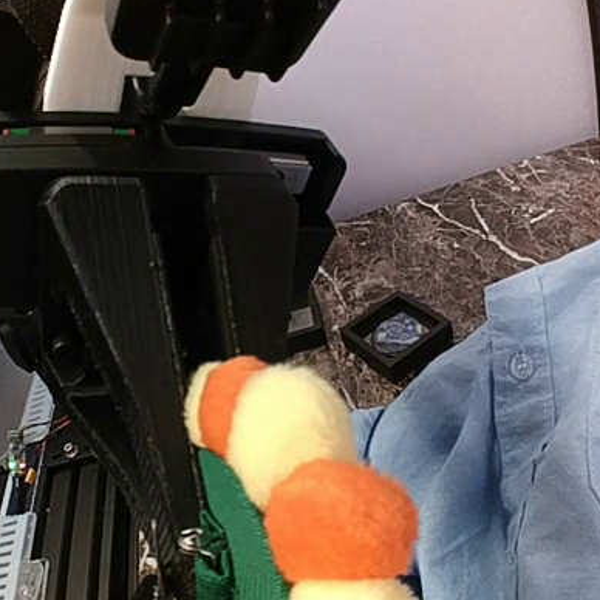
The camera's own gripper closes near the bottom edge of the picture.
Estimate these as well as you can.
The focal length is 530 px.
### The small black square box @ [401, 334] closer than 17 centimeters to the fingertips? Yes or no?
no

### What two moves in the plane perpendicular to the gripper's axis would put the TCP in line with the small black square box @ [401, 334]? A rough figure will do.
right 13 centimeters and down 10 centimeters

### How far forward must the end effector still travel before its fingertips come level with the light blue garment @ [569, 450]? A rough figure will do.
roughly 7 centimeters

